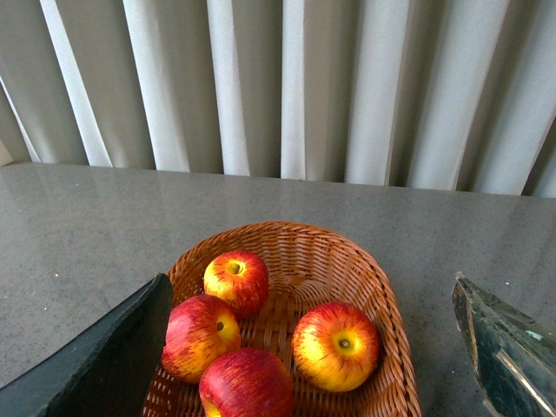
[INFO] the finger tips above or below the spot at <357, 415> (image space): above
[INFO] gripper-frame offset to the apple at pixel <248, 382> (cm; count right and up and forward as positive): -3, -15, 7
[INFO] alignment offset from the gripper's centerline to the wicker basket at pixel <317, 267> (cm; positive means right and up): 4, -20
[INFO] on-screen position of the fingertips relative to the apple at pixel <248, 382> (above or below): above
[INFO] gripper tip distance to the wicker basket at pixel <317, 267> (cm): 33
